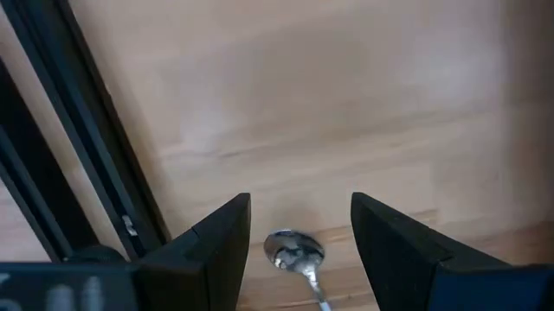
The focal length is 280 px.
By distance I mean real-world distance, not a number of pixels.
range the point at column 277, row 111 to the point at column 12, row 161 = 6.1 inches
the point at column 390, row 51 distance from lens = 5.7 inches
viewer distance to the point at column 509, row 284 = 1.7 inches
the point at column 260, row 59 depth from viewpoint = 5.9 inches
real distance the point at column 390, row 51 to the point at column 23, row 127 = 8.3 inches
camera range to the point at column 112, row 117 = 6.4 inches
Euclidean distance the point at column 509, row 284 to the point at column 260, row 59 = 5.4 inches
